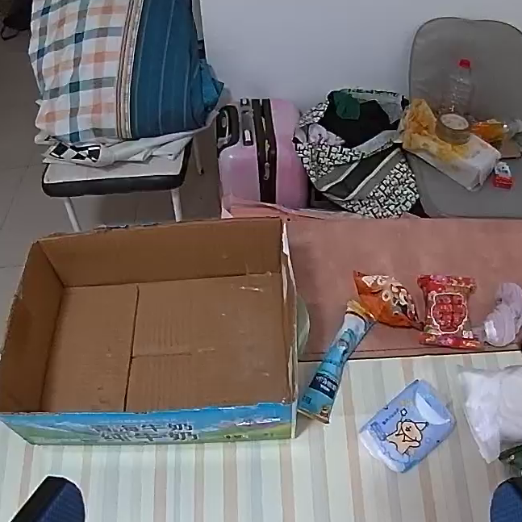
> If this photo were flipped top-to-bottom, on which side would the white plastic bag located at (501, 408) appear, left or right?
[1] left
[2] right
2
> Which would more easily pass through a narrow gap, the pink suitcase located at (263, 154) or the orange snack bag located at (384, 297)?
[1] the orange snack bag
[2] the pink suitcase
1
